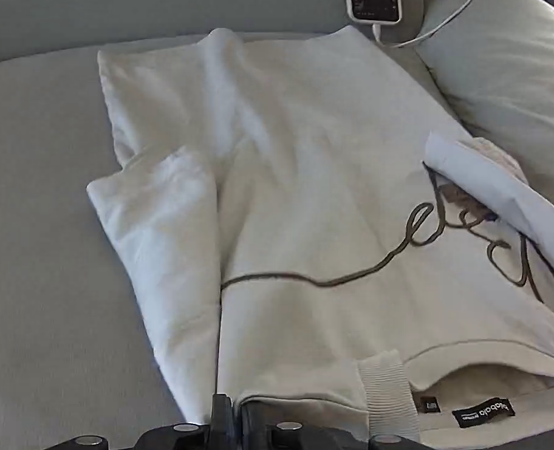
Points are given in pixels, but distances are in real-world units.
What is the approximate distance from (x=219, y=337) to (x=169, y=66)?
1.293 feet

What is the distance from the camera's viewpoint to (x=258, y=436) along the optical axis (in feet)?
0.328

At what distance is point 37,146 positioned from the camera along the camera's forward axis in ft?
1.195

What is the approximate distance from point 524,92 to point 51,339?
53.2cm

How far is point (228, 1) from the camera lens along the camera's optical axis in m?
0.603

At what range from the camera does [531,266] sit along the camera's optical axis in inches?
10.80

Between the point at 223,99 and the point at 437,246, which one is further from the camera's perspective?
the point at 223,99

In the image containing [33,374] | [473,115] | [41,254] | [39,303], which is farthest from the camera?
[473,115]

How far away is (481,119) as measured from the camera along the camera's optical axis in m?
0.482

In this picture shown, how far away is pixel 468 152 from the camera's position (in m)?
0.337

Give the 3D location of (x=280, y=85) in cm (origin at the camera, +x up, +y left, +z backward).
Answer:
(15.3, -0.5, -47.6)

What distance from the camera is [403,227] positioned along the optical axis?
304 millimetres

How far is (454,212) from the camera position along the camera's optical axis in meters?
0.319

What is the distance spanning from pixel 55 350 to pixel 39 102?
0.336m

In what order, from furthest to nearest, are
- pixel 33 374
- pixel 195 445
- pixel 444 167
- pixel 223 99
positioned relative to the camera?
pixel 223 99, pixel 444 167, pixel 33 374, pixel 195 445

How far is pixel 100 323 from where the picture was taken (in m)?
0.221

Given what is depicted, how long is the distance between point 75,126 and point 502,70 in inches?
19.64

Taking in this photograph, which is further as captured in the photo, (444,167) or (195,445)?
(444,167)

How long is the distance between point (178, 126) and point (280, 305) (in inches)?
9.57

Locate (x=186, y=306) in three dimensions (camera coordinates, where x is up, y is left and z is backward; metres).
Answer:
(-0.038, 0.043, -0.208)

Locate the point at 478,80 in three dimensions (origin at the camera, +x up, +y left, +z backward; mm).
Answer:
(191, -256, -515)

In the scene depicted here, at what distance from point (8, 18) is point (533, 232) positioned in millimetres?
722
